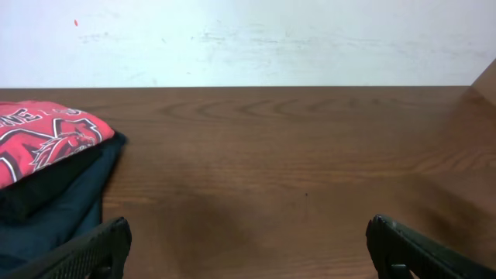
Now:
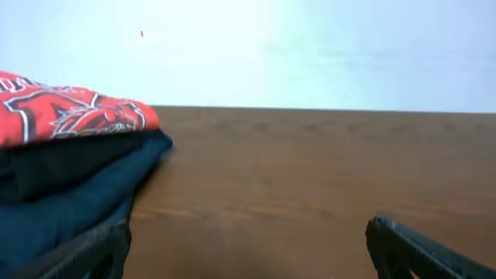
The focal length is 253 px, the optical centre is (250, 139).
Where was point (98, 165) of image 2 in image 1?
[71, 179]
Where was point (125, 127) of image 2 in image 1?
[86, 146]
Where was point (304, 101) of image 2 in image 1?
[241, 81]
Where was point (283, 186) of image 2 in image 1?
[218, 170]
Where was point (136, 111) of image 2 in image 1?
[92, 128]
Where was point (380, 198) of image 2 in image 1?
[286, 174]
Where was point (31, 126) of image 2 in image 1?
[16, 170]
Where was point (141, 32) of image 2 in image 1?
[75, 22]
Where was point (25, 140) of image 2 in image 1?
[14, 181]
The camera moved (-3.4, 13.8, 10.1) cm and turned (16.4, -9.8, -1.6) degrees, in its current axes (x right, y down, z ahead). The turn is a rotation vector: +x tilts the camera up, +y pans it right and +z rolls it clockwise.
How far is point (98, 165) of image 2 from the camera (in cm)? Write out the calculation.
Match in image 1: (71, 179)
Lens distortion: small
Corrected for the turn = (71, 179) rotated by (-16.4, 9.8, 1.6) degrees = (116, 246)
Parallax in y = 246 - 165 = 81 px
Pixels from centre = 246 - 139 = 107 px
Depth = (focal length · move down - pixels from centre · move ahead) / parallax = (253 · 13.8 - 107 · 10.1) / 81 = (3491.4 - 1080.7) / 81 = 2410.7 / 81 = 29.8 cm
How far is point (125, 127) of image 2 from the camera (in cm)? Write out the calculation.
Match in image 1: (86, 146)
Lens distortion: small
Corrected for the turn = (86, 146) rotated by (-16.4, 9.8, 1.6) degrees = (135, 213)
Parallax in y = 213 - 127 = 86 px
Pixels from centre = 213 - 139 = 74 px
Depth = (focal length · move down - pixels from centre · move ahead) / parallax = (253 · 13.8 - 74 · 10.1) / 86 = (3491.4 - 747.4) / 86 = 2744 / 86 = 31.9 cm
